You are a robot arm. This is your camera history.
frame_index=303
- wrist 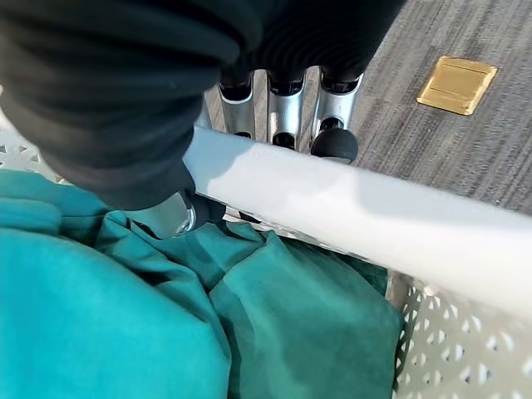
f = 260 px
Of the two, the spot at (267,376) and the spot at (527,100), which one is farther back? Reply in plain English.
Comparing the spot at (267,376) with the spot at (527,100), the object at greater depth is the spot at (527,100).
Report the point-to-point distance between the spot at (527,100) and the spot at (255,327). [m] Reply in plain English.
The spot at (527,100) and the spot at (255,327) sit about 0.800 m from each other.
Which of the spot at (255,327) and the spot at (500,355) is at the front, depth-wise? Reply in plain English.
Of the spot at (255,327) and the spot at (500,355), the camera is closer to the spot at (500,355).
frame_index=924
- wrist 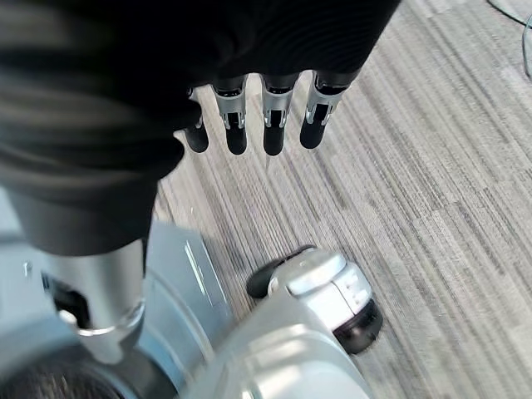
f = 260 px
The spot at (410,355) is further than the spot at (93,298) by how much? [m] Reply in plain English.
The spot at (410,355) sits deeper in the scene than the spot at (93,298), by 0.498 m.
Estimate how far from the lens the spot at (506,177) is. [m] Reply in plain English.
In this image, the depth of the spot at (506,177) is roughly 0.620 m.
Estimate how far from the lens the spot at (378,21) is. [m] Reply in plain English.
The range from the camera to the spot at (378,21) is 0.068 m.
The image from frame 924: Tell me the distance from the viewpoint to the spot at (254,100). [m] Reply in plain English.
The image puts the spot at (254,100) at a depth of 0.715 m.
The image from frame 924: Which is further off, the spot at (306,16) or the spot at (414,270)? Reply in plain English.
Given the spot at (306,16) and the spot at (414,270), the farther one from the lens is the spot at (414,270).
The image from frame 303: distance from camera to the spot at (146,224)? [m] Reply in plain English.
From where the picture was taken, the spot at (146,224) is about 0.091 m away.
